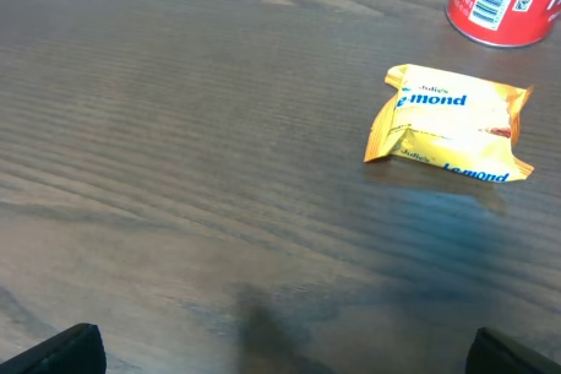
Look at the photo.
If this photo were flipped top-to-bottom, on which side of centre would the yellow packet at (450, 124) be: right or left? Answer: Right
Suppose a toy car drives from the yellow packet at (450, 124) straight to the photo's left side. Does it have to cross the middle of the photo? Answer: Yes
